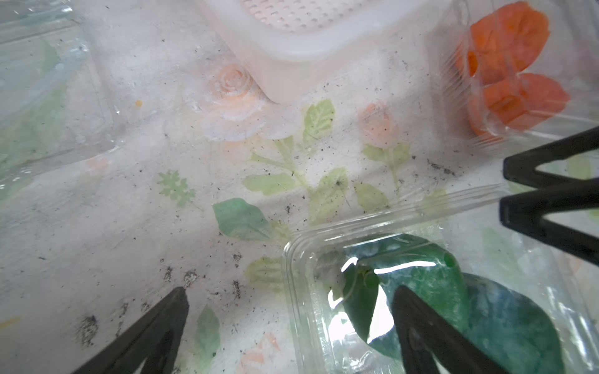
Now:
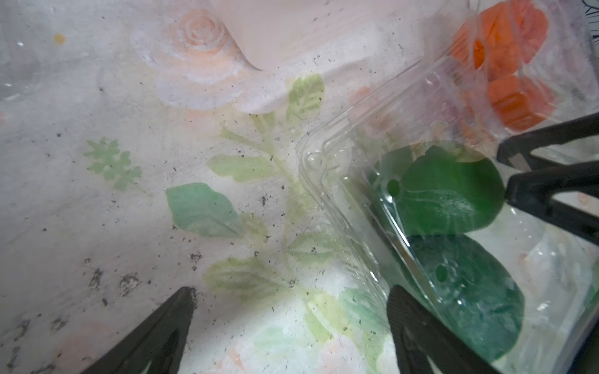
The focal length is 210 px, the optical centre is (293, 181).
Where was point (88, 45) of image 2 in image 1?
[156, 105]
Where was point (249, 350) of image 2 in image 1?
[283, 335]
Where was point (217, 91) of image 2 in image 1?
[247, 125]
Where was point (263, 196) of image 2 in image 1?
[287, 206]
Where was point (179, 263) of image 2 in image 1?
[225, 262]
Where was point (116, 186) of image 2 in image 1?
[178, 205]
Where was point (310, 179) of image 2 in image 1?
[326, 189]
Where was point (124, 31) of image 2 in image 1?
[178, 90]
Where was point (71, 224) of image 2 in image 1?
[151, 234]
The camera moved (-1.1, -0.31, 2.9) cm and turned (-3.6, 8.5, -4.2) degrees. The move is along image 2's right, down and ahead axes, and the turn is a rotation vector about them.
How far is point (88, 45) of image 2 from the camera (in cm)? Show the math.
In image 1: (156, 105)
Lens distortion: small, but non-square pixels can throw off triangulation
Depth by eye ≈ 13.4 cm
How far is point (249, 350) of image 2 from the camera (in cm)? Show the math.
In image 1: (283, 335)
Lens distortion: small, but non-square pixels can throw off triangulation
Depth by eye ≈ 13.0 cm
